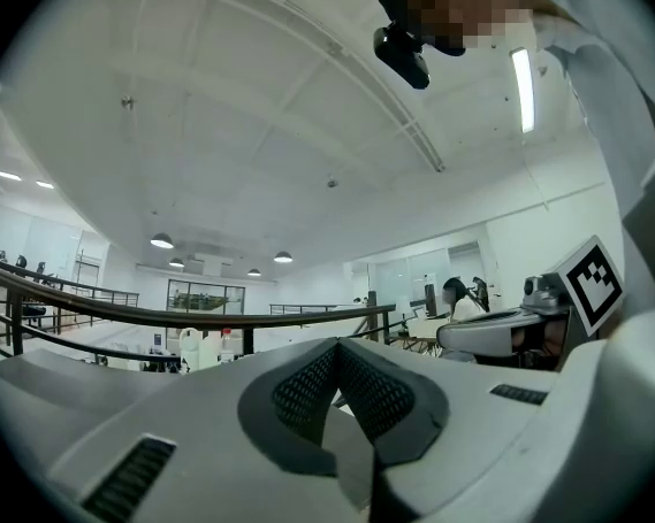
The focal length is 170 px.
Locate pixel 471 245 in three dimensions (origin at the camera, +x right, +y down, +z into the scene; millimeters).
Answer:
(3983, -404, 3926)

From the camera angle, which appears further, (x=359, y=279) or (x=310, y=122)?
(x=359, y=279)

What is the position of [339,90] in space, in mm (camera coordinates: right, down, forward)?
(103, -2180, 1640)

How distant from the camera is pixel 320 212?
4523 millimetres

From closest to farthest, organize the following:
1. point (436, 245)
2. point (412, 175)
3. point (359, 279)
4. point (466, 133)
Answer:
1. point (466, 133)
2. point (412, 175)
3. point (436, 245)
4. point (359, 279)

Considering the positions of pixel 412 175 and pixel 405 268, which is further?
pixel 405 268

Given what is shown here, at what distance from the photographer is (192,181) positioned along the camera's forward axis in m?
3.053

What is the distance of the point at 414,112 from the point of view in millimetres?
1652

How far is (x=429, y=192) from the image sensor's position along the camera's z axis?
9.705 feet

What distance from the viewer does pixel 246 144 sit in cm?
245.7

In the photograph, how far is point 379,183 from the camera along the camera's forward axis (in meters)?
3.386

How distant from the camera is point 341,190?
3724mm

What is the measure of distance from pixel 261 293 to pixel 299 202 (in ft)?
13.080

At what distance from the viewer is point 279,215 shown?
4572mm

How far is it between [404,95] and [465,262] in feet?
14.530

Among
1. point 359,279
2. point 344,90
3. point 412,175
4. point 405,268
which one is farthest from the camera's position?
point 359,279

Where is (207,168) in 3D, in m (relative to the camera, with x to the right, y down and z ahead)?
(-2.392, -1.788, 2.832)

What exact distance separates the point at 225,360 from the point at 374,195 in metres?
4.055

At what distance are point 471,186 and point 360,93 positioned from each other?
96.59 inches

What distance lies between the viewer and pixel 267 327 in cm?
99.6

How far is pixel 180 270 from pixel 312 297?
15.169 feet

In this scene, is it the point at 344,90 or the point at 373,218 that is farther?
the point at 373,218

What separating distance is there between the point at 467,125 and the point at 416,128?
98.6cm
